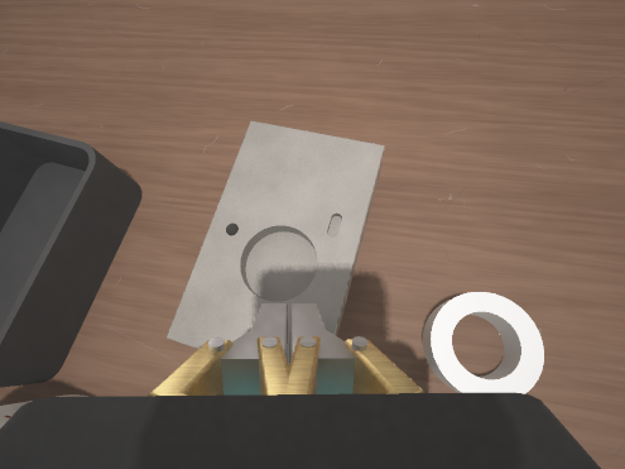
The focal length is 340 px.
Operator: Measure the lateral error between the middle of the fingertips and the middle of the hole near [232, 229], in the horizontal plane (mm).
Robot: 64
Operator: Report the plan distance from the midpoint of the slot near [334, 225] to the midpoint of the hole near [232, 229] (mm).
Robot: 55
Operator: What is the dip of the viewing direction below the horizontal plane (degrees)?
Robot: 71
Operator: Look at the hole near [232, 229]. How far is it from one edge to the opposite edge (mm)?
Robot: 7
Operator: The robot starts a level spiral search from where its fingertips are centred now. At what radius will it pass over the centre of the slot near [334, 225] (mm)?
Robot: 55
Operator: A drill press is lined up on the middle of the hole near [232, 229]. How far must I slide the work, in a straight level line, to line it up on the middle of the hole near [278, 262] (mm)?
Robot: 32
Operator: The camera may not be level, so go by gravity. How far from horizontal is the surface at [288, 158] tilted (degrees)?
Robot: 0
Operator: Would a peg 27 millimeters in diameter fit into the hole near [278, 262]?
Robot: Yes
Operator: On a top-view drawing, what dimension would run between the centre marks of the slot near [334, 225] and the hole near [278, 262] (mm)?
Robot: 35
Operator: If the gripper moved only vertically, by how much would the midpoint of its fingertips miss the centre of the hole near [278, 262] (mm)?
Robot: 35
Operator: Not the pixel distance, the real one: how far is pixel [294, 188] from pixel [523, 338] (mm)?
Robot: 136
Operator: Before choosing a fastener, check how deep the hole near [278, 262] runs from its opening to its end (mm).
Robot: 10
